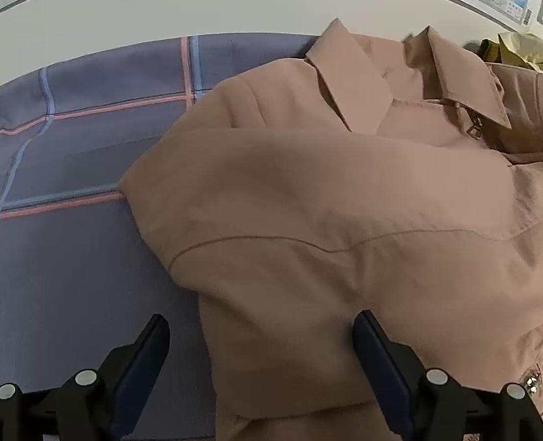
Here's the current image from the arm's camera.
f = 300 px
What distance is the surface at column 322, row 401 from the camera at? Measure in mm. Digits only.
94
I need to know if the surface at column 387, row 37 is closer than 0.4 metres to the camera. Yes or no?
Yes
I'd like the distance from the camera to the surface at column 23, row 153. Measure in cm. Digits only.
19.6
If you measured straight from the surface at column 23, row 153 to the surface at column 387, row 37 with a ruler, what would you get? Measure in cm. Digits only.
39.6
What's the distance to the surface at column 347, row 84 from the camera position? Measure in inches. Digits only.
8.6
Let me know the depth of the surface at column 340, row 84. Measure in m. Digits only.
0.217
